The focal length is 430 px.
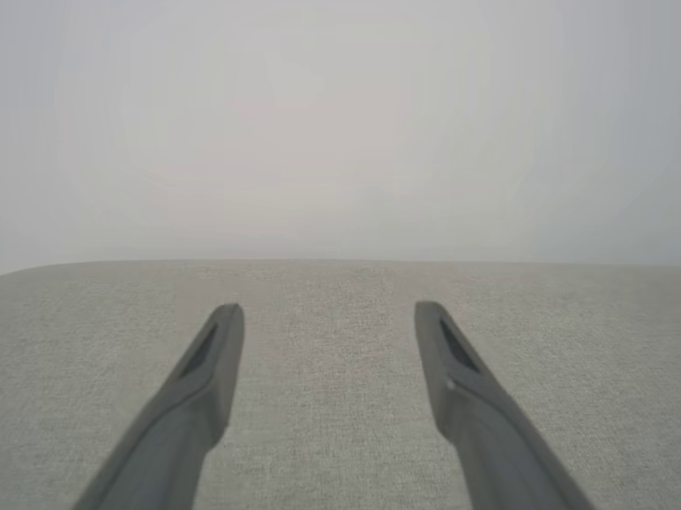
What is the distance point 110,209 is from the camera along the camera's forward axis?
1.949ft

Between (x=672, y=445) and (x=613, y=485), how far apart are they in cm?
5.6

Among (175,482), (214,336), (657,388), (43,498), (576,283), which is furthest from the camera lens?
(576,283)

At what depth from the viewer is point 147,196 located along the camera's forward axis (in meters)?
0.590

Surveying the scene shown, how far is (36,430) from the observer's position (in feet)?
0.817

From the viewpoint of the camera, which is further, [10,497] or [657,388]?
[657,388]

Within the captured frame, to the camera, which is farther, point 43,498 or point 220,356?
point 43,498

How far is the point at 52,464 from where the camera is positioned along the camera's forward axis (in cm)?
22.9

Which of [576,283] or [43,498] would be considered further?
[576,283]

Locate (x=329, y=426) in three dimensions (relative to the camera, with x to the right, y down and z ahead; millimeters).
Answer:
(-7, 101, 255)

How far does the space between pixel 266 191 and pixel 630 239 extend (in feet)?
1.911

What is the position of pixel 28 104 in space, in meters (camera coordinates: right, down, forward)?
(-0.388, -0.187, 0.515)

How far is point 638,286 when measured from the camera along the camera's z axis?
41.3cm

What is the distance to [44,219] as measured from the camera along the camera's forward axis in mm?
592

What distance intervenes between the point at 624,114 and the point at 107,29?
0.678 m

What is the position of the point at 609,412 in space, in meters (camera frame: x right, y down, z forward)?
(0.168, 0.099, 0.270)

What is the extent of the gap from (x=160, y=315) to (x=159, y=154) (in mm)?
292

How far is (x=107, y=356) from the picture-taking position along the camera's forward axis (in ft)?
1.013

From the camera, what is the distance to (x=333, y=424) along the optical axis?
0.257 meters

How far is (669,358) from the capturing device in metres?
0.316

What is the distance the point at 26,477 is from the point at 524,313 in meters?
0.355

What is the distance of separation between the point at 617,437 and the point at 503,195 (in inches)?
17.18

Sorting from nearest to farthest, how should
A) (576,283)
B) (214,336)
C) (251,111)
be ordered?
(214,336) → (576,283) → (251,111)
